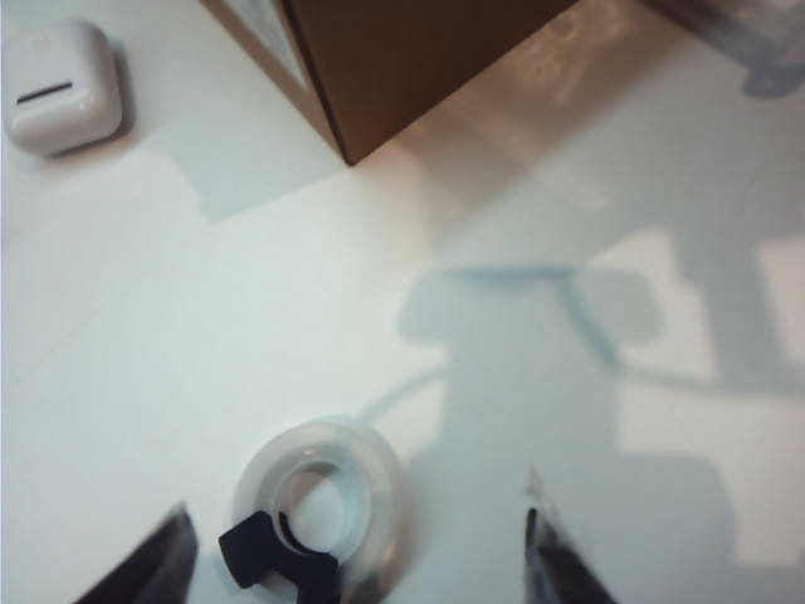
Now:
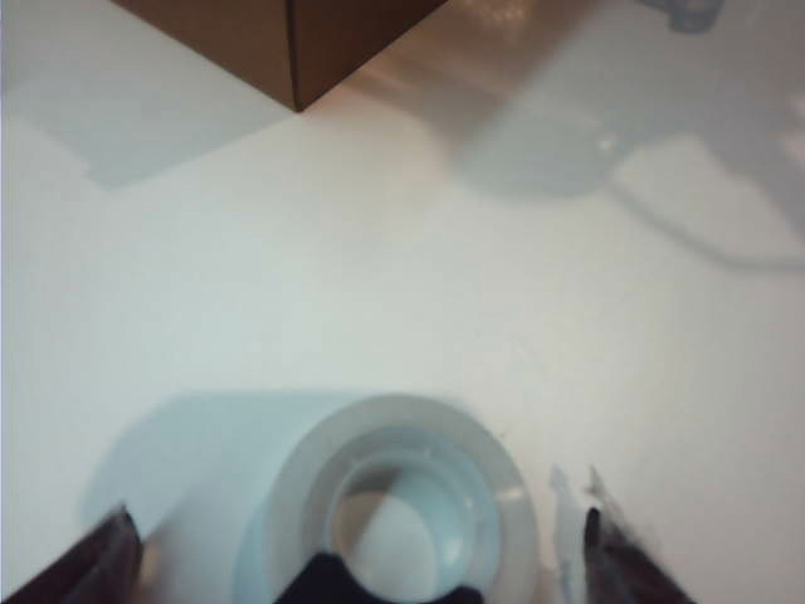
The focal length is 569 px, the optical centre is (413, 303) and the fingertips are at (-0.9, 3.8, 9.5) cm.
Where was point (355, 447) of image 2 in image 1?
[301, 450]
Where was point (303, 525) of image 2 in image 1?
[259, 491]
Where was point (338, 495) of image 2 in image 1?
[289, 475]
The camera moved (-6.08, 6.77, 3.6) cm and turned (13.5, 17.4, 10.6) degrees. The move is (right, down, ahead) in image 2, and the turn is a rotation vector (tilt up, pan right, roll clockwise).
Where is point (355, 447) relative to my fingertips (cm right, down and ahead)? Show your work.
Match in image 1: (301, 450)
Lens distortion: small
With the camera's turn undone = (301, 450) rotated by (-13.5, -17.4, -10.6) degrees = (132, 675)
Parallax in y = 675 - 447 = 228 px
Pixels from centre = 675 - 303 = 372 px
Depth = (focal length * move down - pixels from centre * move ahead) / parallax = (569 * 6.77 - 372 * 3.6) / 228 = (3852.13 - 1339.2) / 228 = 2512.93 / 228 = 11.0 cm
Right of the camera = (x - centre x) * depth / focal length = (355 - 413) * 11.0 / 569 = -1.1 cm
Down from the camera = (y - centre y) * depth / focal length = (447 - 303) * 11.0 / 569 = 2.8 cm
From the fingertips = (right, down, depth) - fingertips = (-1.1, 2.8, 11.0) - (-0.9, 3.8, 9.5) = (-0.2, -1.0, 1.5) cm
Between the fingers? no
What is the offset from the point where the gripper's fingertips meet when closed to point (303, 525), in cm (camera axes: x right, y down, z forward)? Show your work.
Match in image 1: (259, 491)
Lens distortion: small
With the camera's turn undone = (259, 491) rotated by (-13.5, -17.4, -10.6) degrees = (78, 751)
Parallax in y = 751 - 525 = 226 px
Pixels from centre = 751 - 303 = 448 px
Depth = (focal length * move down - pixels from centre * move ahead) / parallax = (569 * 6.77 - 448 * 3.6) / 226 = (3852.13 - 1612.8) / 226 = 2239.33 / 226 = 9.9 cm
Right of the camera = (x - centre x) * depth / focal length = (303 - 413) * 9.9 / 569 = -1.9 cm
Down from the camera = (y - centre y) * depth / focal length = (525 - 303) * 9.9 / 569 = 3.9 cm
From the fingertips = (right, down, depth) - fingertips = (-1.9, 3.9, 9.9) - (-0.9, 3.8, 9.5) = (-1.0, 0.1, 0.4) cm
Between the fingers? yes
